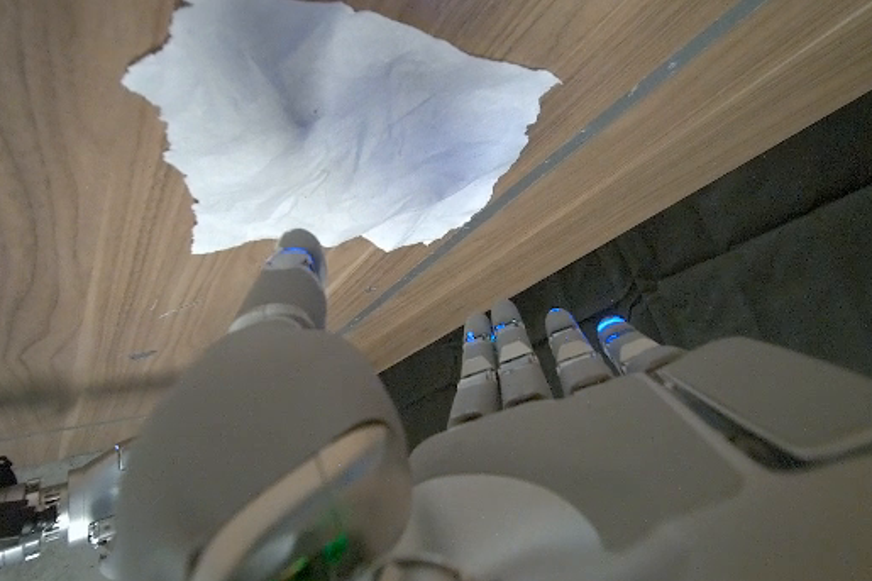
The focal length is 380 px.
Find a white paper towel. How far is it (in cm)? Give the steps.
Location: (339, 122)
Opposite edges: (161, 118), (535, 118)
Size in the image = 535 - 161 = 374 px
Real size ≈ 19.9 cm
Depth = focal length × real size / size in the image = 380 × 19.9 / 374 = 20.2 cm
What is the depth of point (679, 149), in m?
0.34
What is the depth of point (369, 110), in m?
0.19
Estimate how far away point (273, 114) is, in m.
0.18
